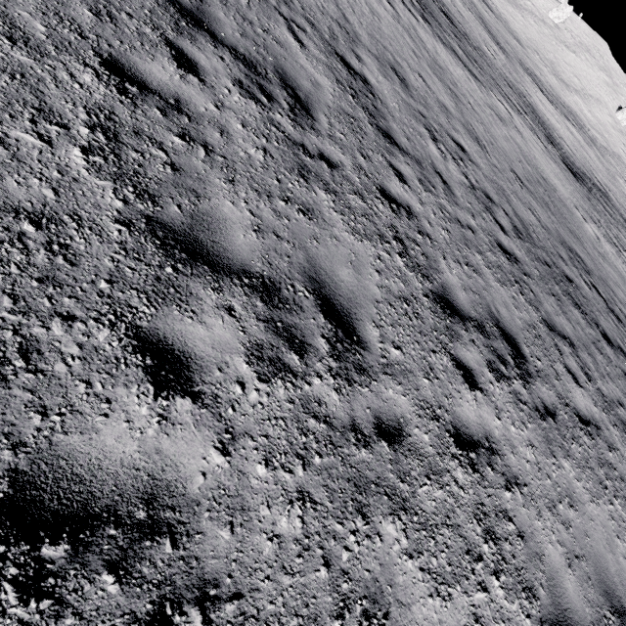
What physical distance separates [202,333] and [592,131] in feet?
230

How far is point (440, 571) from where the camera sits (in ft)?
9.79

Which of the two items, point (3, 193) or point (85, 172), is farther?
point (85, 172)

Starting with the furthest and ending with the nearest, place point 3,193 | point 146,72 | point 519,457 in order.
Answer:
point 519,457 > point 146,72 > point 3,193

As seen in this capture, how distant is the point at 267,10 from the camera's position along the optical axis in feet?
20.4

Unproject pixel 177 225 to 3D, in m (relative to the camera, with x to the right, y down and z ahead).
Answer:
(-1.29, -0.83, 2.98)

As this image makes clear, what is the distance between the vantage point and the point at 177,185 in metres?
3.18

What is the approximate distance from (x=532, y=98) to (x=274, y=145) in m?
39.6

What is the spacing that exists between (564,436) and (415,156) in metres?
6.38

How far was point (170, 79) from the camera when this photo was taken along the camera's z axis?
12.4 feet

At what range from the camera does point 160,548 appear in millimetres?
1938

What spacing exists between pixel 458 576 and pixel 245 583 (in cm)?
225

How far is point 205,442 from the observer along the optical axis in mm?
2330

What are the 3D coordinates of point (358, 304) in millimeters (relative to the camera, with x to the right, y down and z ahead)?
(577, -106, 3973)

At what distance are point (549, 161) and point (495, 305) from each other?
62.8 ft

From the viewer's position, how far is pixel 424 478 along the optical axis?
3.36 meters

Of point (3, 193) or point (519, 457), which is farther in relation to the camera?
point (519, 457)

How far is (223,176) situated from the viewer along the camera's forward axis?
360 centimetres

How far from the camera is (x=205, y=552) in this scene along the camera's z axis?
6.74ft

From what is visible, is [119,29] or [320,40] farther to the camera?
[320,40]

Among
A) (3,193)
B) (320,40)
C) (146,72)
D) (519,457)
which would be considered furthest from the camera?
(320,40)

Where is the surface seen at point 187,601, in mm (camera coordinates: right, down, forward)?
(-765, 1753, 1904)

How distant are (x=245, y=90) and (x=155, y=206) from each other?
2.87 m
